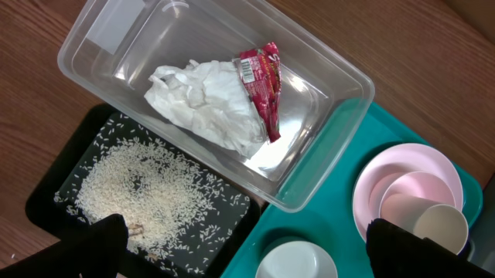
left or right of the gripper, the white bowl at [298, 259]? That's right.
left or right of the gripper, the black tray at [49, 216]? That's left.
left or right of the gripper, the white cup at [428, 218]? That's right.
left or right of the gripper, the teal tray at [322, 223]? That's right.
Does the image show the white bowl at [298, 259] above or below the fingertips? In the image, the white bowl at [298, 259] is below the fingertips.
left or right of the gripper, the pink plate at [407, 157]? That's right.
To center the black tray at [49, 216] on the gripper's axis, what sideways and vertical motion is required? Move 287 mm left and 184 mm down.
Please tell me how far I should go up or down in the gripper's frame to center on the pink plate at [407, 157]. Move the gripper 129 mm down.
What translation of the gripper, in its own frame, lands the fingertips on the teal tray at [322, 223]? Move 118 mm right, 225 mm down and 231 mm forward.
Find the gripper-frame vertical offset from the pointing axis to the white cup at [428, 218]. The TCP, moving up or down in the tool frame to center on the white cup at [428, 218], needs to go 158 mm down.
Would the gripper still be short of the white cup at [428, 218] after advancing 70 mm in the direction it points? yes
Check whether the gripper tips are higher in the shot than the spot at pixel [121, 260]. Yes.
